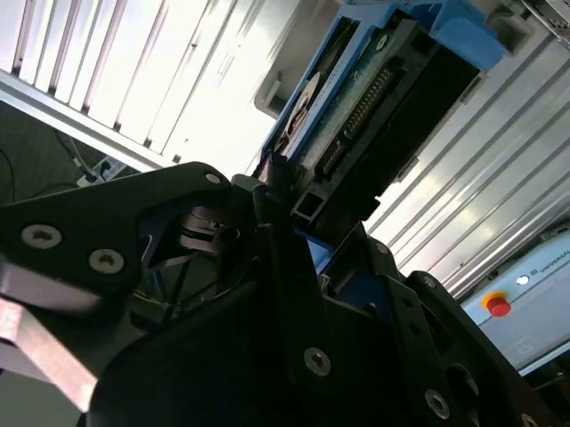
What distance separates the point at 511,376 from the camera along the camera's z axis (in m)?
0.090

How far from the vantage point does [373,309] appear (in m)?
0.100

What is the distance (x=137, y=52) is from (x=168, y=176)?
1.168 ft

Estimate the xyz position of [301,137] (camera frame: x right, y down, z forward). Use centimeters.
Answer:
(0.8, -3.1, 14.7)

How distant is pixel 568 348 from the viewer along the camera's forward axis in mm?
584

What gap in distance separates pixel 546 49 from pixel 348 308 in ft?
1.452

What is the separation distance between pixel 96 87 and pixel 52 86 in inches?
2.08

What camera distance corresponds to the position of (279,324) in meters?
0.069

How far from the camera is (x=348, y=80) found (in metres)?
0.129

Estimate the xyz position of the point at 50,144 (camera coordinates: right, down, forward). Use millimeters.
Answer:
(-885, -256, 1328)

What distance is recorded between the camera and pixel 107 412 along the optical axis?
5.0 centimetres

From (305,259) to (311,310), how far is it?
18 millimetres

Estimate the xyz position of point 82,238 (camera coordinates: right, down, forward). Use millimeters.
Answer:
(-39, 5, 69)

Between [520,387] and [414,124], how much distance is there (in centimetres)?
7.6

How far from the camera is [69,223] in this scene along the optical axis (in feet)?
0.232

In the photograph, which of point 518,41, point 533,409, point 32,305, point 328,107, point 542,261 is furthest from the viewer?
point 542,261

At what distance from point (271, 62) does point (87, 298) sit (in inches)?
14.88

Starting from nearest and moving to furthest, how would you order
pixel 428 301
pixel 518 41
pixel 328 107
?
pixel 428 301 → pixel 328 107 → pixel 518 41

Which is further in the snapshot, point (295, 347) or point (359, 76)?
point (359, 76)

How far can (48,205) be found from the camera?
0.072 meters

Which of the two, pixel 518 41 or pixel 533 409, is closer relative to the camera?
pixel 533 409

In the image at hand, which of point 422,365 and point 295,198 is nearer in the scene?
point 422,365

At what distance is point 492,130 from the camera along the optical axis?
42.7 centimetres
